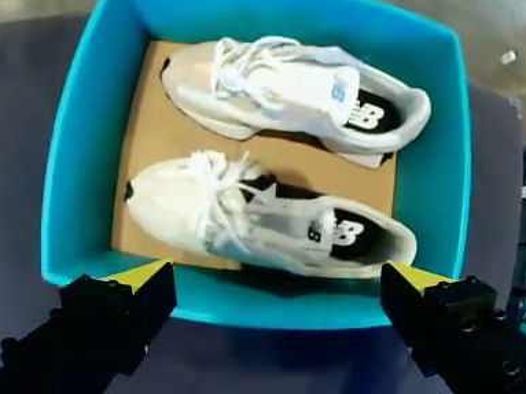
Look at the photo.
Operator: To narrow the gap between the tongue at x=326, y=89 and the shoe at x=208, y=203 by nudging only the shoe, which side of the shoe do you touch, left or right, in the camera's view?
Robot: left
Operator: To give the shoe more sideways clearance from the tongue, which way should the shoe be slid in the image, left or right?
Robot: left
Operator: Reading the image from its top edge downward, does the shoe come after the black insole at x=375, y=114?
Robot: yes
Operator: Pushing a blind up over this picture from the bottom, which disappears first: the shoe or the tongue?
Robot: the shoe
